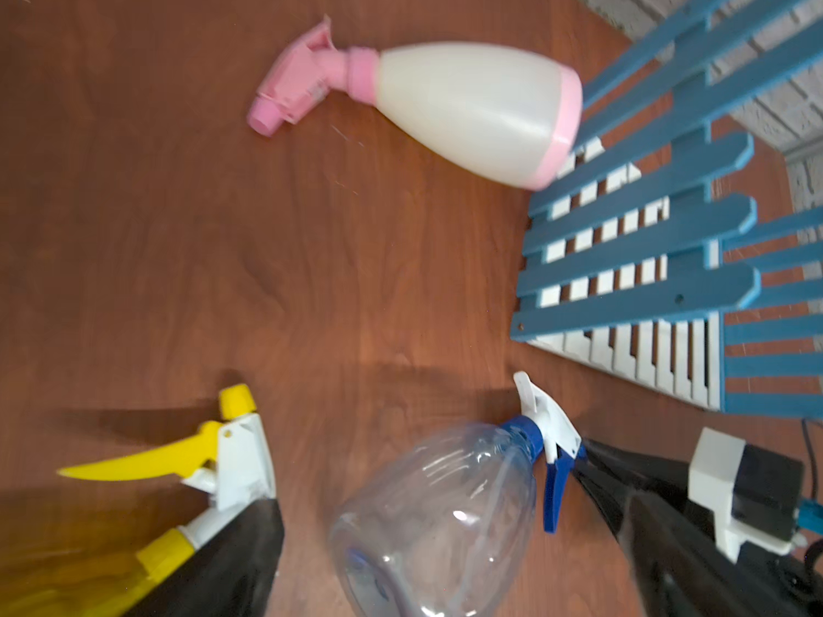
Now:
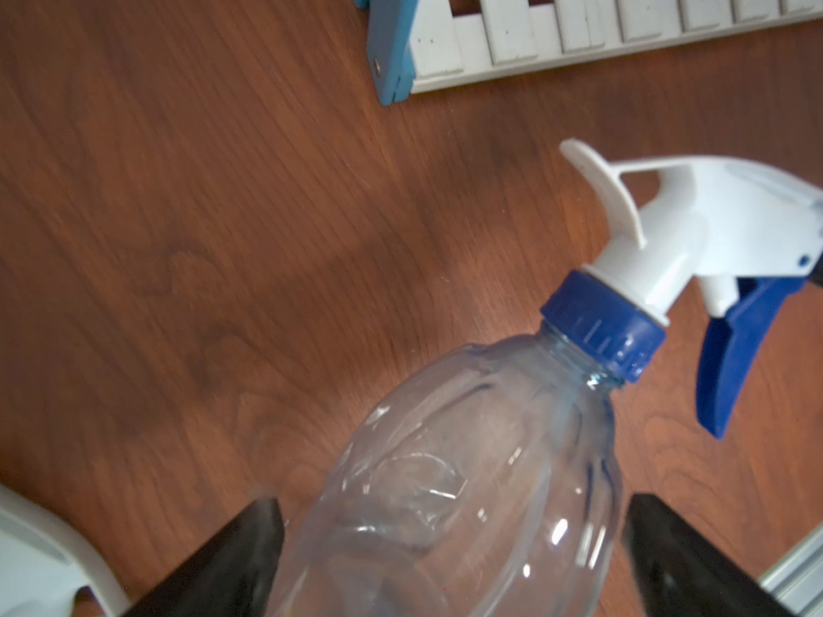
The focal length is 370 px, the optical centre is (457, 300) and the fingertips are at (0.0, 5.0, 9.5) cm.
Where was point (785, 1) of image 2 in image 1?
[675, 388]
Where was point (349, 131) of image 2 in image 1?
[492, 341]
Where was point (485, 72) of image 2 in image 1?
[557, 351]
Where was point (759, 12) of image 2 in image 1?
[664, 387]
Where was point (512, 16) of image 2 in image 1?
[576, 337]
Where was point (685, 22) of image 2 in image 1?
[636, 374]
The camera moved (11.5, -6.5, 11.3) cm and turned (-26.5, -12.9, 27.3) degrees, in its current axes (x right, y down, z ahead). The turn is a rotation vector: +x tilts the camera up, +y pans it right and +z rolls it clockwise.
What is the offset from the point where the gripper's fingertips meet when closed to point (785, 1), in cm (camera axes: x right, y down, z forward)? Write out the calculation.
In image 1: (675, 388)
Lens distortion: small, but non-square pixels can throw off triangulation
Estimated depth ≈ 18.6 cm
Right of the camera ≈ 16.5 cm
Down from the camera ≈ -14.1 cm
From the fingertips = (right, down, depth) - fingertips = (16.5, -14.1, 18.6) - (0.0, 5.0, 9.5) = (16.5, -19.1, 9.1) cm
Is that point where the fingertips would close? no
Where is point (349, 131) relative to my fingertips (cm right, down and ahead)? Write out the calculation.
In image 1: (492, 341)
Lens distortion: small
With the camera's turn undone = (492, 341) rotated by (26.5, 12.9, -27.3) degrees = (556, 122)
Disparity in x = 556 - 349 = 207 px
Pixels from centre = 556 - 457 = 99 px
Depth = (focal length · move right - pixels from centre · move ahead) / disparity = (370 · 11.5 - 99 · 11.3) / 207 = (4255 - 1118.7) / 207 = 3136.3 / 207 = 15.2 cm
Right of the camera ≈ -4.4 cm
Down from the camera ≈ -6.5 cm
From the fingertips = (right, down, depth) - fingertips = (-4.4, -6.5, 15.2) - (0.0, 5.0, 9.5) = (-4.4, -11.5, 5.7) cm
Is that point where the fingertips would close? no
